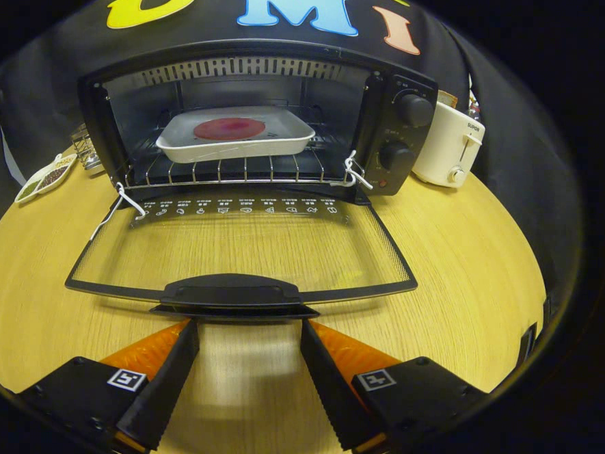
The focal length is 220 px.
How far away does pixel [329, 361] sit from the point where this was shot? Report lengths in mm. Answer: Approx. 90 millimeters.
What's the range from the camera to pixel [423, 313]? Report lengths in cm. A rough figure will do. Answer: Approx. 16 centimeters.
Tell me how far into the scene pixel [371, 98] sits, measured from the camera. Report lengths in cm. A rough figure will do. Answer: Approx. 16 centimeters.
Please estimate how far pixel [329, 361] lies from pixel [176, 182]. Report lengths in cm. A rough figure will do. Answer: Approx. 20 centimeters.
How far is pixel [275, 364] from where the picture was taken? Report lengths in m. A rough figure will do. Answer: Approx. 0.12 meters.
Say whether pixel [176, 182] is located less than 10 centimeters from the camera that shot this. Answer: No.
